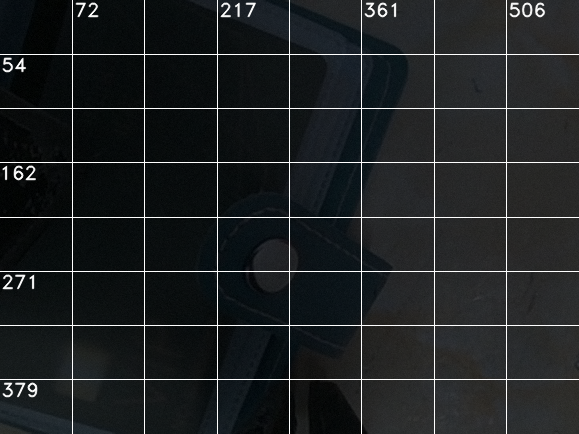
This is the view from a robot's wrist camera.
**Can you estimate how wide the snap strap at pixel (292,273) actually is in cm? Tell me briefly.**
About 2.3 centimeters.

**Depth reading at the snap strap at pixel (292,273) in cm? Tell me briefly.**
I'd estimate 12.8 centimeters.

